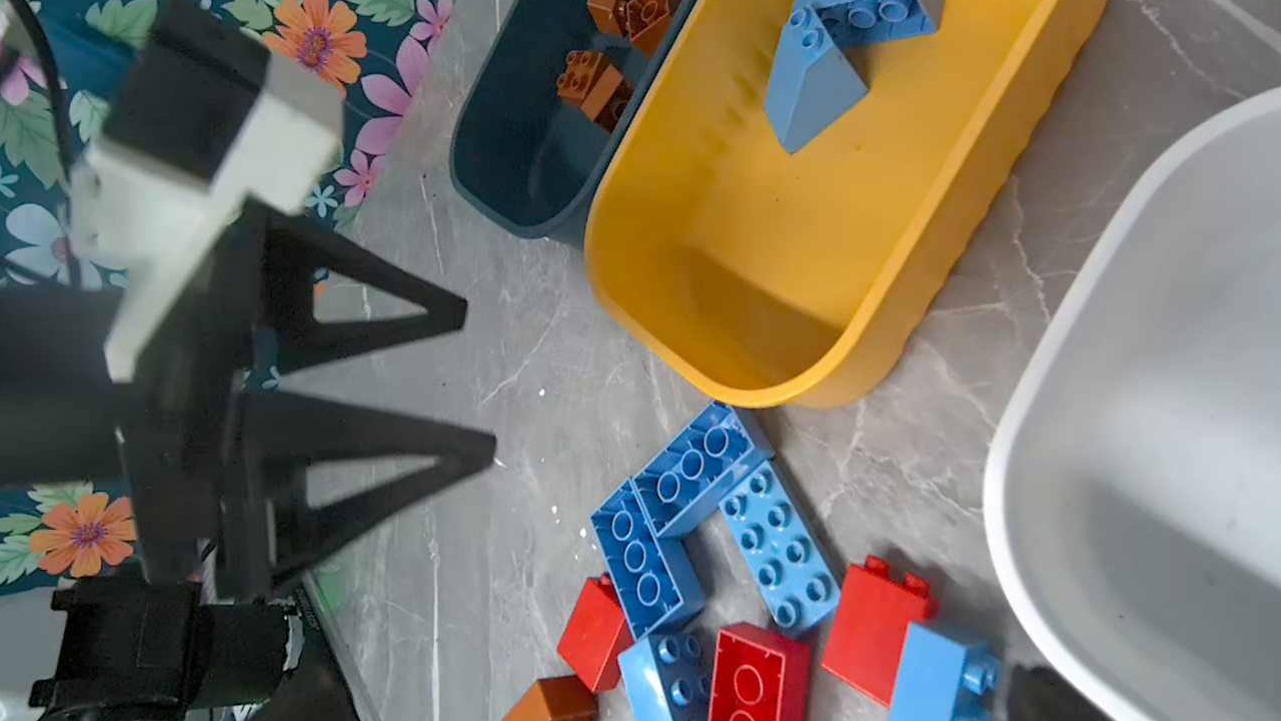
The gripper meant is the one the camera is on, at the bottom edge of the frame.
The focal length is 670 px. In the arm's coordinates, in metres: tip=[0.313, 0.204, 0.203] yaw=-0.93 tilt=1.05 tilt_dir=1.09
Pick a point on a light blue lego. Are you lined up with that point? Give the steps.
Light blue lego: at (949, 669)
Spot straight below the gripper: (972, 684)
Error right in the image ≈ -0.006 m
Error up in the image ≈ 0.005 m
Image right, in the arm's axes = (cos(yaw), sin(yaw)) = (cos(-0.93), sin(-0.93)) = (0.598, -0.802)
Image up, in the arm's axes = (-sin(yaw), cos(yaw)) = (0.802, 0.598)
Move = error right · image right + error up · image up = -0.006 · (0.598, -0.802) + 0.005 · (0.802, 0.598) = (0.000, 0.008) m
New position = tip + move = (0.313, 0.204) + (0.000, 0.008) = (0.313, 0.212) m
Distance to move = √(0.000² + 0.008²) = 0.008 m
Lined up (within 0.02 m)? 0.008 < 0.02, so yes
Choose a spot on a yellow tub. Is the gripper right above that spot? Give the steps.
Yellow tub: at (769, 259)
Spot straight below the gripper: (972, 684)
Error right in the image ≈ -0.068 m
Error up in the image ≈ 0.174 m
Image right, in the arm's axes = (cos(yaw), sin(yaw)) = (cos(-0.93), sin(-0.93)) = (0.598, -0.802)
Image up, in the arm's axes = (-sin(yaw), cos(yaw)) = (0.802, 0.598)
Move = error right · image right + error up · image up = -0.068 · (0.598, -0.802) + 0.174 · (0.802, 0.598) = (0.099, 0.159) m
New position = tip + move = (0.313, 0.204) + (0.099, 0.159) = (0.412, 0.363) m
Distance to move = √(0.099² + 0.159²) = 0.187 m
Lined up (within 0.02 m)? 0.187 ≥ 0.02, so no
